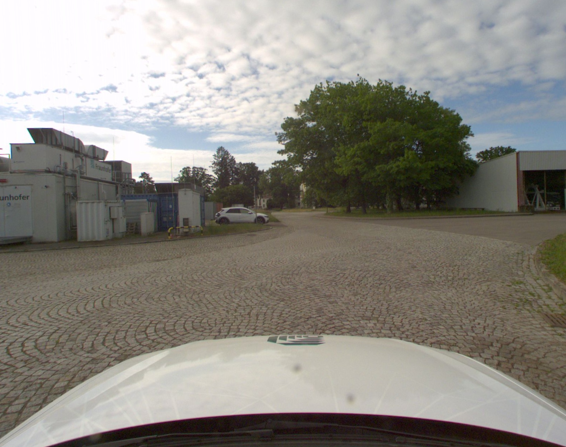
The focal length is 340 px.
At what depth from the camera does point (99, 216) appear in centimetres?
1776

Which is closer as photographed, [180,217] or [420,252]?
[420,252]

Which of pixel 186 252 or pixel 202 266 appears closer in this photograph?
pixel 202 266

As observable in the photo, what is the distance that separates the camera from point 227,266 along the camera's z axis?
9.02m

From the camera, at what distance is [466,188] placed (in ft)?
125

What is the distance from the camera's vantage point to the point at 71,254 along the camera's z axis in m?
14.2

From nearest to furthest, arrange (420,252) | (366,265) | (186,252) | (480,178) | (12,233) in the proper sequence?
(366,265) → (420,252) → (186,252) → (12,233) → (480,178)

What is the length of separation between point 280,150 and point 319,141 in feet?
24.1

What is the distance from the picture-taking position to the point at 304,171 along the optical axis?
44.9 m

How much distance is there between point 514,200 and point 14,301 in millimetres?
36623

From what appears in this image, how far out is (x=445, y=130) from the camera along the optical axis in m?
31.9

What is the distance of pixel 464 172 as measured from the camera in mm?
35377

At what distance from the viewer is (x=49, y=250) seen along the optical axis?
15515 mm

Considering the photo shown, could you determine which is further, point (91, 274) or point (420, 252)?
point (420, 252)

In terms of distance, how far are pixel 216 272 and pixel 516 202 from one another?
1286 inches

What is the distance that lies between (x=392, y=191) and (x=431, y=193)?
19.8 ft

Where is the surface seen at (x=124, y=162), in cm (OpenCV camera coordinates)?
(-1267, -489, 2754)

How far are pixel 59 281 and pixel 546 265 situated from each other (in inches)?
429

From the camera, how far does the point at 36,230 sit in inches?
690

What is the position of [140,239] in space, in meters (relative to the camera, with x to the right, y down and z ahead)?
(-7.64, 0.79, 18.68)

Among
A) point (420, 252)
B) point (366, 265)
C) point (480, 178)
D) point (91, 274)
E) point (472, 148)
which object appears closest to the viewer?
point (366, 265)

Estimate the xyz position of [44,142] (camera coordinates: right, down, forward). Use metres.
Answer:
(-13.22, -4.50, 19.12)

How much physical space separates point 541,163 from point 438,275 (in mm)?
31205
